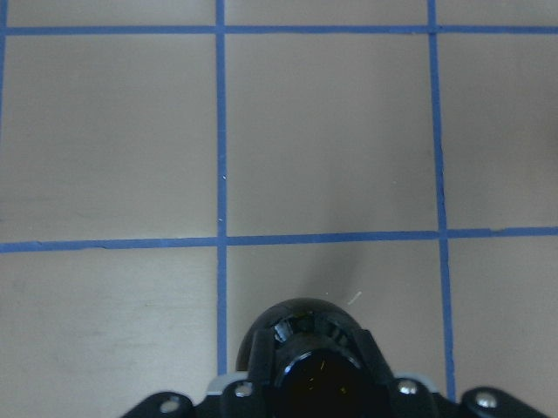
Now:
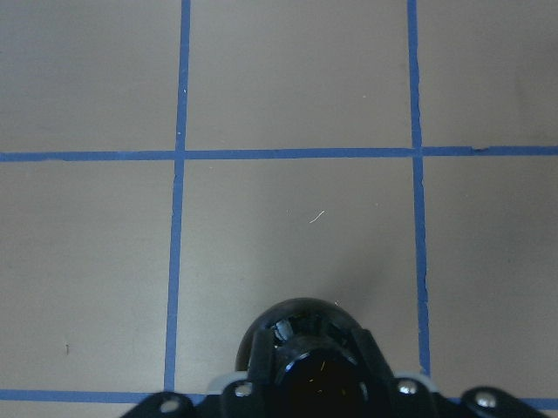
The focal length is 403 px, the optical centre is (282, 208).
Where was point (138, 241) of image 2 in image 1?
[185, 327]
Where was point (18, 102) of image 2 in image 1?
[52, 188]
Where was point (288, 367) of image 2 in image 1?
moved
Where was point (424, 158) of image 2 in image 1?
[448, 239]
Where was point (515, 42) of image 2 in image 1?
[526, 129]
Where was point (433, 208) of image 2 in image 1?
[458, 286]
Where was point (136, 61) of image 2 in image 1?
[173, 146]
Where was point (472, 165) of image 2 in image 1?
[491, 246]
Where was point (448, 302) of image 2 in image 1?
[473, 371]
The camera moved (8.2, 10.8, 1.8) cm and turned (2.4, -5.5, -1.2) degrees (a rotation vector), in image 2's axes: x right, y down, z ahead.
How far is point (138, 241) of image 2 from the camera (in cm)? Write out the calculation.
In image 1: (185, 327)
Lens distortion: small
With the camera's turn undone = (185, 327) rotated by (-2.4, 5.5, 1.2) degrees = (222, 342)
Shift in y = 342 - 241 = 101 px
Pixels from centre = 342 - 208 = 134 px
Depth = (focal length × move down - pixels from centre × move ahead) / shift = (403 × 10.8 - 134 × 1.8) / 101 = (4352.4 - 241.2) / 101 = 4111.2 / 101 = 40.7 cm
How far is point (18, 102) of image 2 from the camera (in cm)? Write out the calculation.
In image 1: (52, 188)
Lens distortion: small
With the camera's turn undone = (52, 188) rotated by (-2.4, 5.5, 1.2) degrees = (101, 201)
Shift in y = 201 - 102 = 99 px
Pixels from centre = 201 - 208 = -7 px
Depth = (focal length × move down - pixels from centre × move ahead) / shift = (403 × 10.8 - (-7) × 1.8) / 99 = (4352.4 - (-12.6)) / 99 = 4365 / 99 = 44.1 cm
